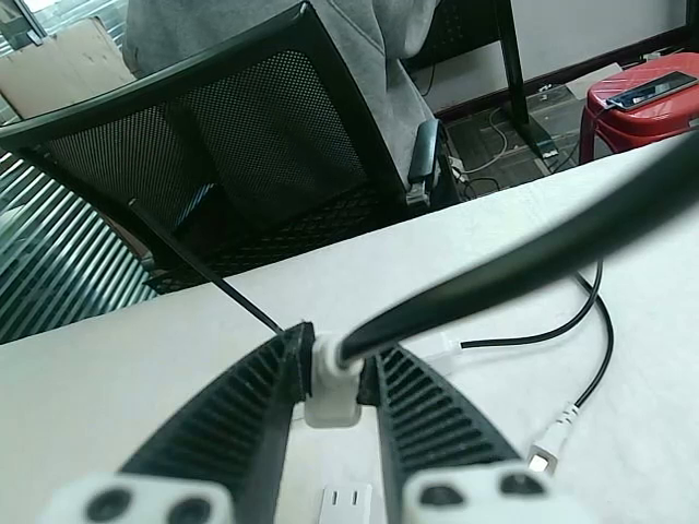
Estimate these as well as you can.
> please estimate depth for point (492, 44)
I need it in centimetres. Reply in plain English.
Judging by eye, point (492, 44) is 145.6 cm from the camera.
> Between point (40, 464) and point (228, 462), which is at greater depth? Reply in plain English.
Of point (40, 464) and point (228, 462), the one farther from the camera is point (40, 464).
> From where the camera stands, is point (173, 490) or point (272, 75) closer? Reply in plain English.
Comparing point (173, 490) with point (272, 75), the nearer to the camera is point (173, 490).
